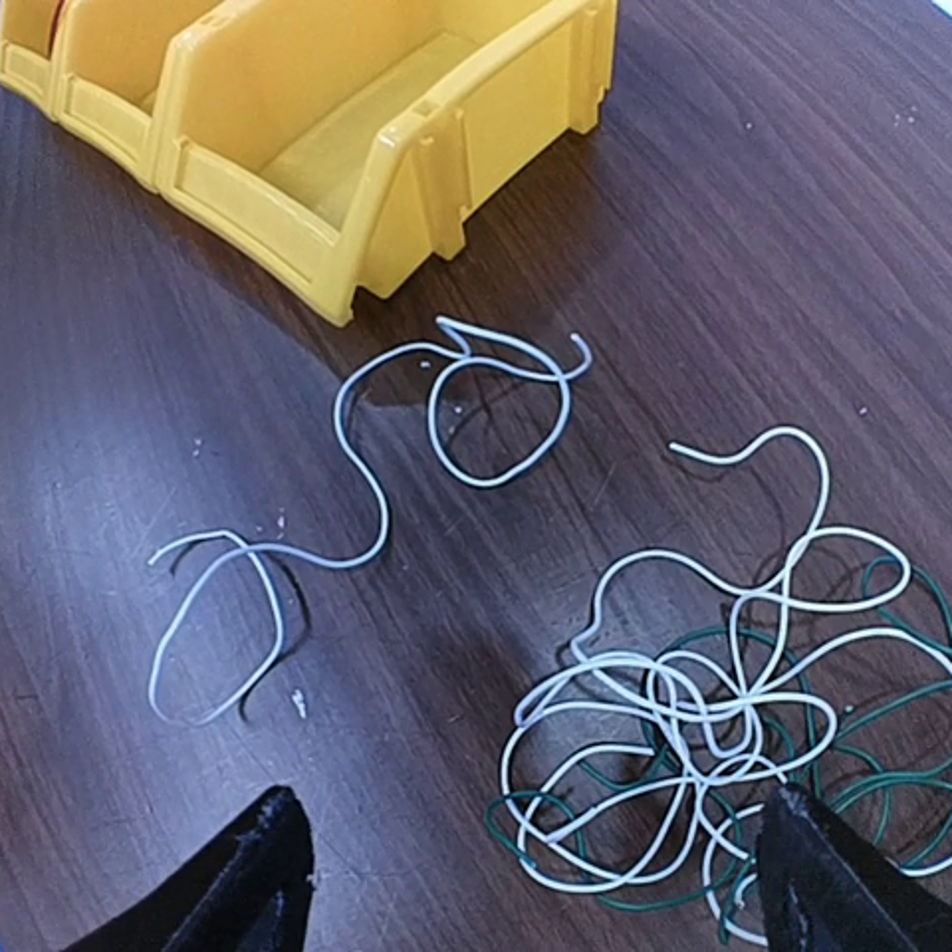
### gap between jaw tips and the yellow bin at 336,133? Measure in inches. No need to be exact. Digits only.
11

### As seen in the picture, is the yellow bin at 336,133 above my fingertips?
yes

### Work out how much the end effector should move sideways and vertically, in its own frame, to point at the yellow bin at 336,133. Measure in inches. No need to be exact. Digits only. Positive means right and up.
[-3, 5]

